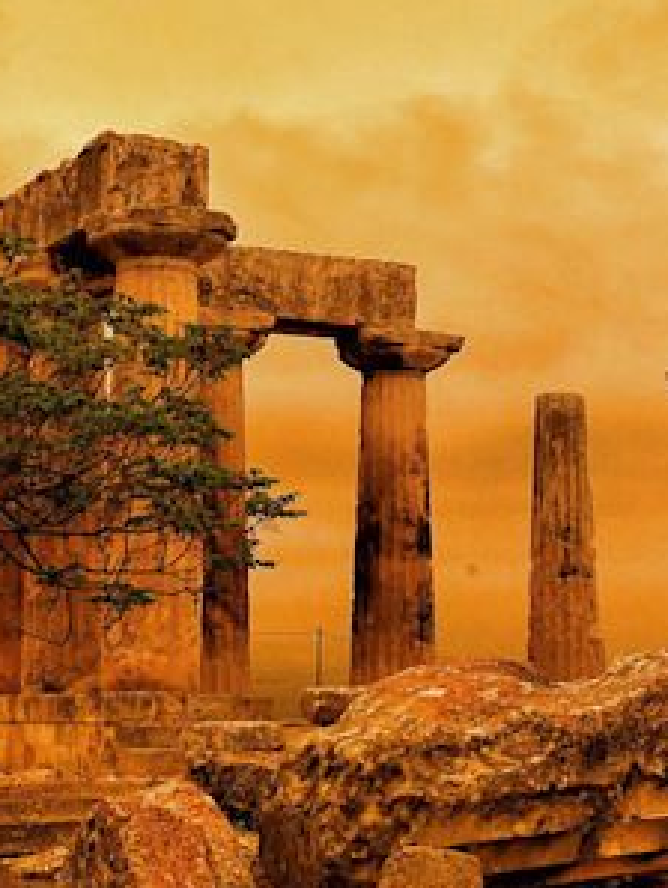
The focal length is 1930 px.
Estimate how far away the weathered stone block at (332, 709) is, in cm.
1196.1
